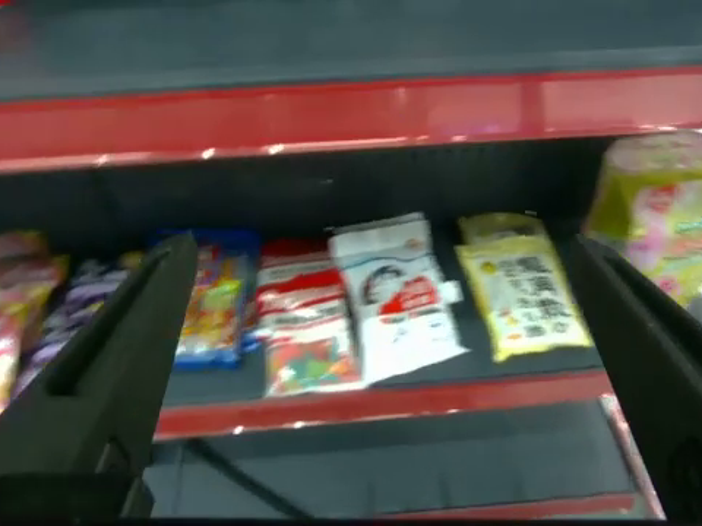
1. What's the depth to the spot at pixel (274, 403)?
a. 286 mm
b. 578 mm
b. 578 mm
2. Which of the spot at pixel (557, 183) or the spot at pixel (688, 202) is the shorter distance from the camera?
a. the spot at pixel (557, 183)
b. the spot at pixel (688, 202)
b. the spot at pixel (688, 202)
3. Compared with the spot at pixel (424, 202), is the spot at pixel (438, 428) closer to the camera?
a. Yes
b. No
b. No
4. Which is the far one, the spot at pixel (693, 22) or the spot at pixel (682, 271)?
a. the spot at pixel (682, 271)
b. the spot at pixel (693, 22)
a. the spot at pixel (682, 271)
5. Judging from the image, how far is the spot at pixel (424, 202) from the spot at pixel (688, 202)?
a. 599 mm
b. 339 mm
b. 339 mm
6. Based on this photo, what's the distance between the spot at pixel (693, 22) and the spot at pixel (557, 183)?
a. 706 mm
b. 444 mm
b. 444 mm
